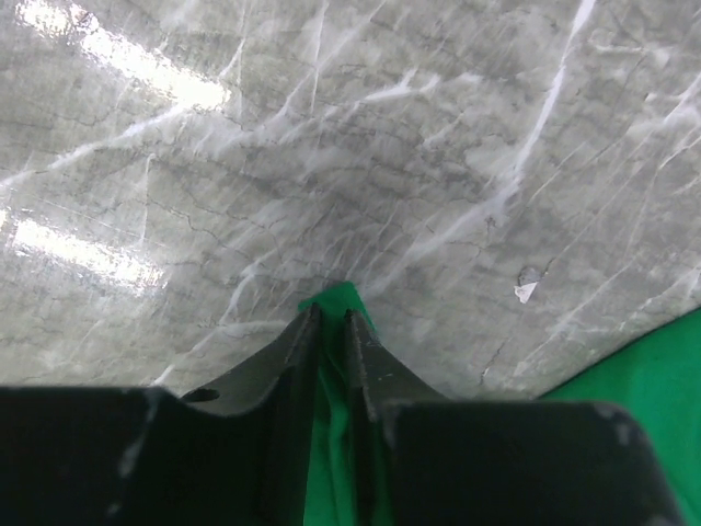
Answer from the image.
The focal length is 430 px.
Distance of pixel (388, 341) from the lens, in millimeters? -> Approximately 168mm.
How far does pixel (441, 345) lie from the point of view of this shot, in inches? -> Maybe 6.9in.
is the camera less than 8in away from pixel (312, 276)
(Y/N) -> Y
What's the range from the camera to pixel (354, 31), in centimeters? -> 13.4cm or so.
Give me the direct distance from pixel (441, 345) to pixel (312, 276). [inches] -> I get 2.4in.
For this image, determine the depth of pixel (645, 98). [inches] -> I'd say 6.5in.
